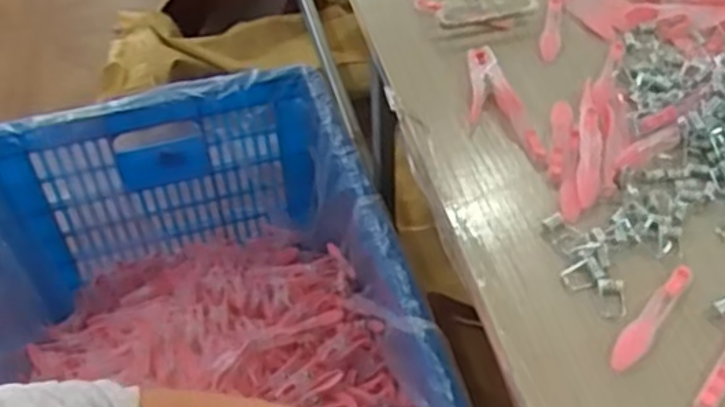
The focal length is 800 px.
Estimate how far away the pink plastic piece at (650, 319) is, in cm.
44.1
